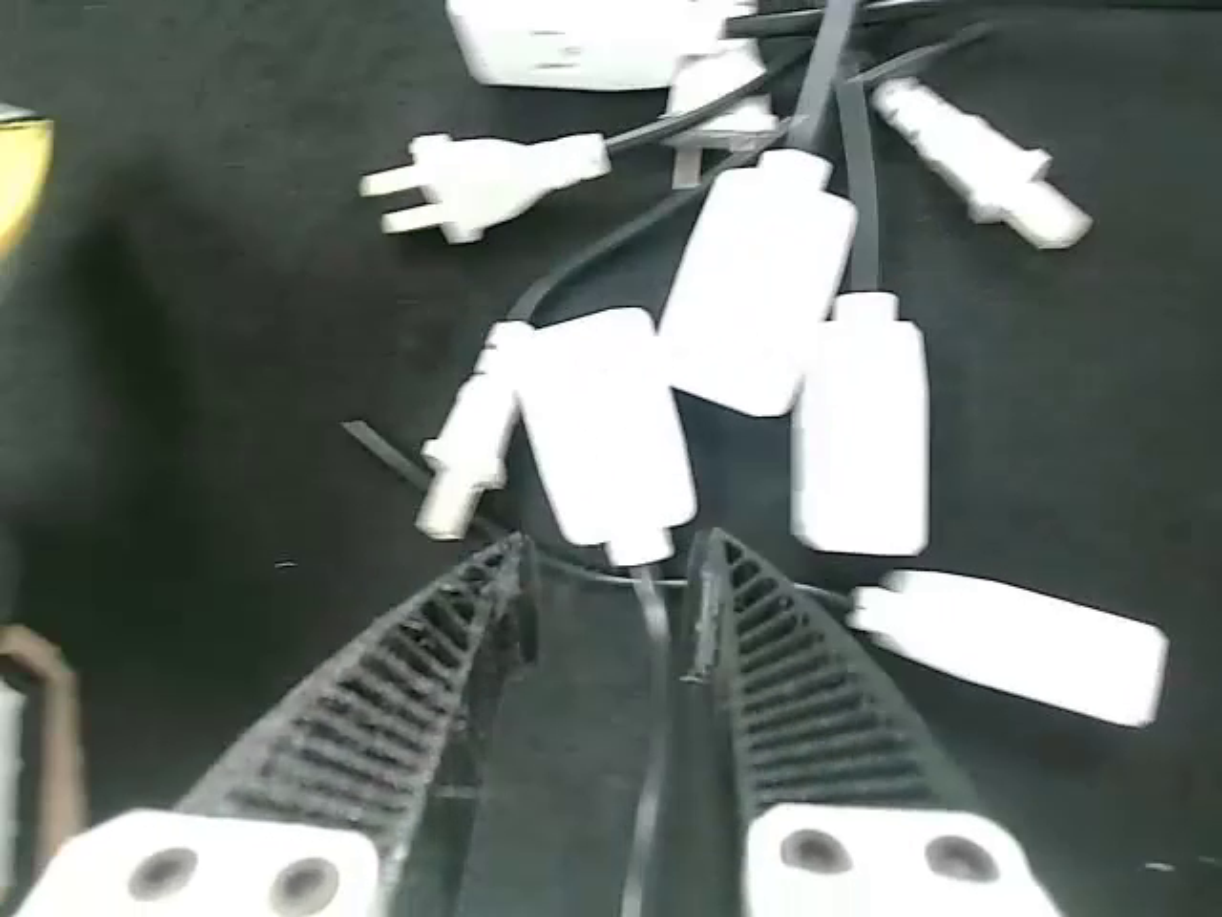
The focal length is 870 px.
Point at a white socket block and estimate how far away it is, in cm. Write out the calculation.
Location: (602, 442)
Edge pixels: (573, 321), (641, 564)
Size in pixels = √((641 − 573)² + (564 − 321)²) = 252 px
True size ≈ 5.5 cm
Depth = focal length × true size / size in pixels = 870 × 5.5 / 252 = 19.0 cm
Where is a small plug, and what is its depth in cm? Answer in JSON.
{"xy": [976, 142], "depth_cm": 18.9}
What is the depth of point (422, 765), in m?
0.09
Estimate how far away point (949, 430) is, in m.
0.20
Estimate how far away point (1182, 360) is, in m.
0.20
